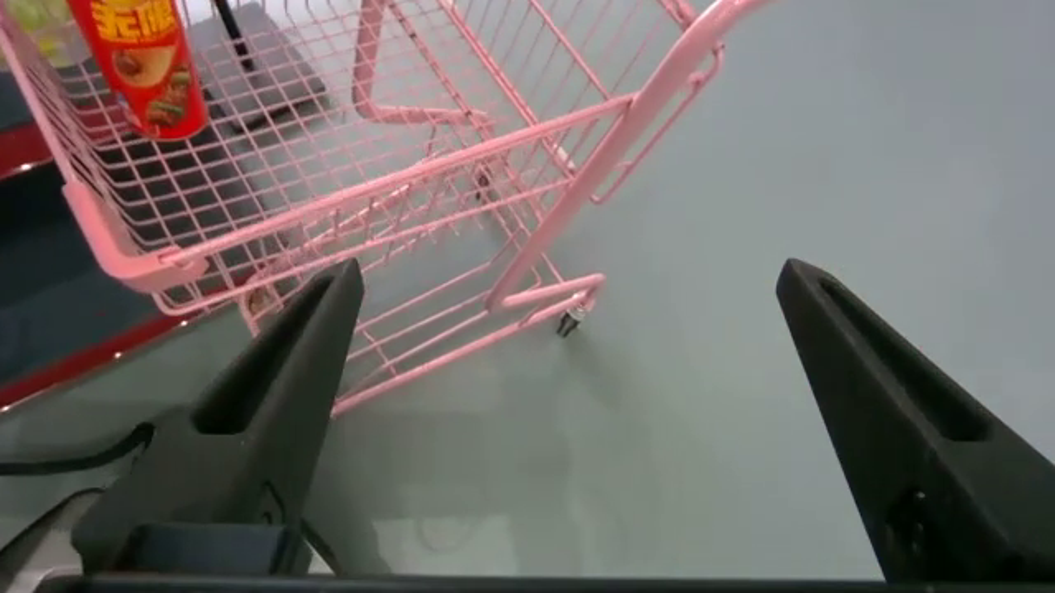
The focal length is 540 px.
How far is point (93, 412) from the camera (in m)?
0.933
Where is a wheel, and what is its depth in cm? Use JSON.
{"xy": [567, 323], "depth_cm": 107.6}
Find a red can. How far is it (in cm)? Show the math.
Position in the image: (149, 66)
Edges: (104, 76), (188, 48)
Apparent span = √((188 - 104)² + (76 - 48)²) = 89 px
Real span ≈ 6.6 cm
Distance = focal length × real span / apparent span = 540 × 6.6 / 89 = 40.0 cm
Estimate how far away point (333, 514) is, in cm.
92.8
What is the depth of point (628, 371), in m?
1.107
